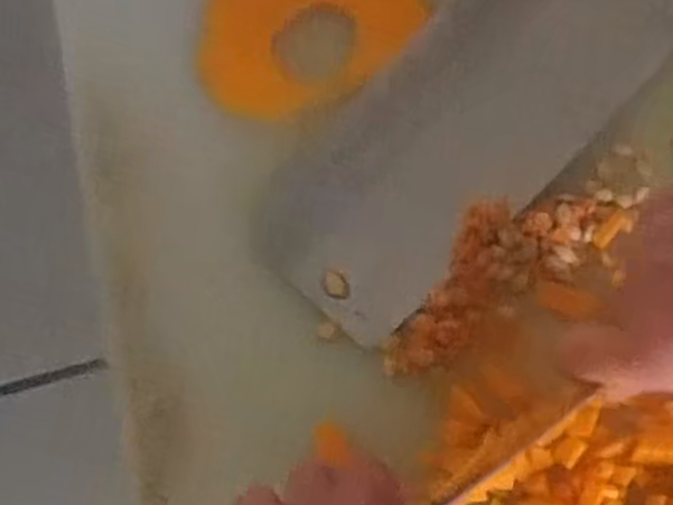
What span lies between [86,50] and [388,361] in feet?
0.666

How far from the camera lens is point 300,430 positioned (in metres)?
0.368

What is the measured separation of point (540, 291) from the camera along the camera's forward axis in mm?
381

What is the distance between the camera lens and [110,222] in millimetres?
407

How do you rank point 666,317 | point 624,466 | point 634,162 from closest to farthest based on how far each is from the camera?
point 666,317 < point 624,466 < point 634,162

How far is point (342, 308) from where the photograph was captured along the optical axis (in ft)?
1.270

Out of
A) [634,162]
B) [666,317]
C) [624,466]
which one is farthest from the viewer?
[634,162]

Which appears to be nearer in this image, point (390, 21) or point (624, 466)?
point (624, 466)

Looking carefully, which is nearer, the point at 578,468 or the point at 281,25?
the point at 578,468

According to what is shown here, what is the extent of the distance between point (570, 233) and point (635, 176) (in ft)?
0.141

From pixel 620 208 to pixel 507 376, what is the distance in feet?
0.307

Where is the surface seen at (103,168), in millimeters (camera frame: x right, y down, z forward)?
(-105, -37, 414)

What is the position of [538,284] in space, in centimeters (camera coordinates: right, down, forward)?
(8.7, 1.4, 38.1)

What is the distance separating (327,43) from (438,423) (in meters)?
0.183

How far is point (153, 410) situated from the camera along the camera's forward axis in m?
0.370

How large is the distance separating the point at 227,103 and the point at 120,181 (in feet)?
0.197

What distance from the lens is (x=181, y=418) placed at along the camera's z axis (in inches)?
14.45

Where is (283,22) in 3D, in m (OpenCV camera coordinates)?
(-0.024, -0.105, 0.419)

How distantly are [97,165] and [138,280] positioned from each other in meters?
0.060

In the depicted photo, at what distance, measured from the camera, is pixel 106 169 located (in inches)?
16.29

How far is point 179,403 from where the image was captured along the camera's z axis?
370 mm

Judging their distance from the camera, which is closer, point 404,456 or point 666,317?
point 666,317

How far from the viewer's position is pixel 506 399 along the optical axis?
360 millimetres
